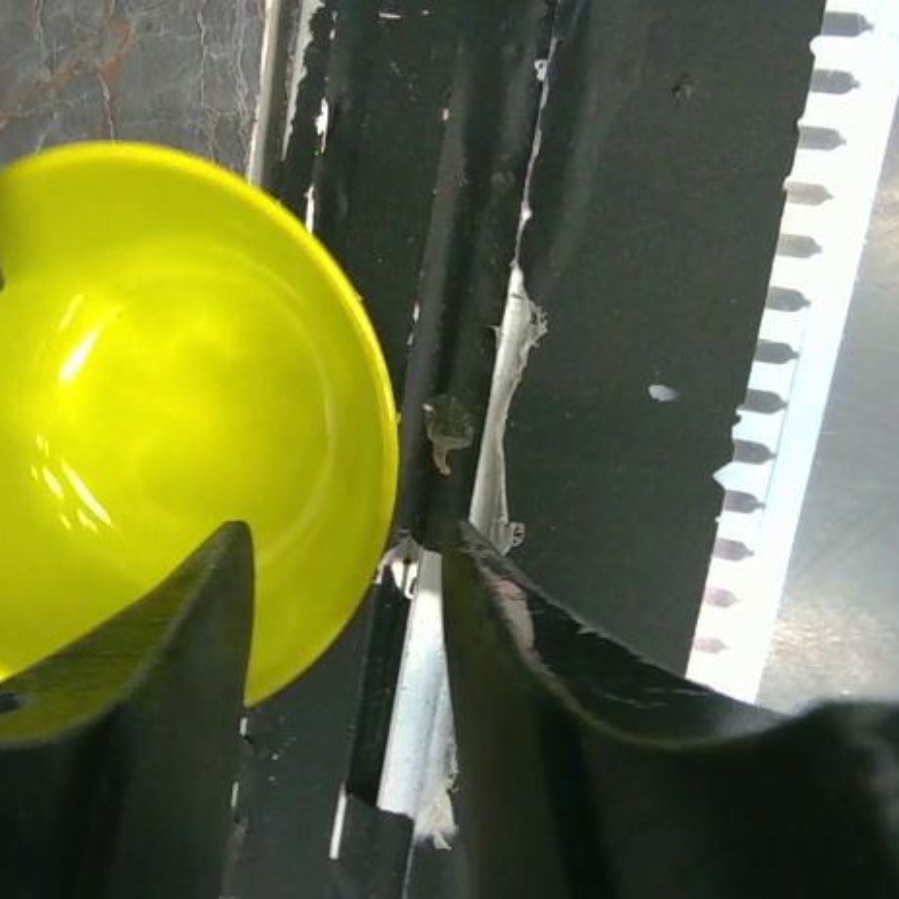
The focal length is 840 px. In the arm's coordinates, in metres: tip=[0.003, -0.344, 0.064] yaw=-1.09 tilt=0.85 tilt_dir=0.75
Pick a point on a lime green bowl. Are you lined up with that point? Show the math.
Lime green bowl: at (140, 403)
Where the gripper would land if it went straight down: (367, 526)
Gap right in the picture ≈ -0.064 m
Gap up in the picture ≈ 0.022 m
Picture right, in the arm's axes = (cos(yaw), sin(yaw)) = (cos(-1.09), sin(-1.09)) = (0.462, -0.887)
Picture up, in the arm's axes = (-sin(yaw), cos(yaw)) = (0.887, 0.462)
Move = gap right × picture right + gap up × picture up = -0.064 × (0.462, -0.887) + 0.022 × (0.887, 0.462) = (-0.010, 0.067) m
Goal = tip + move = (0.003, -0.344) + (-0.010, 0.067) = (-0.007, -0.277) m
Distance to move = √((-0.010)² + 0.067²) = 0.068 m
Lined up (within 0.02 m)? 0.068 ≥ 0.02, so no
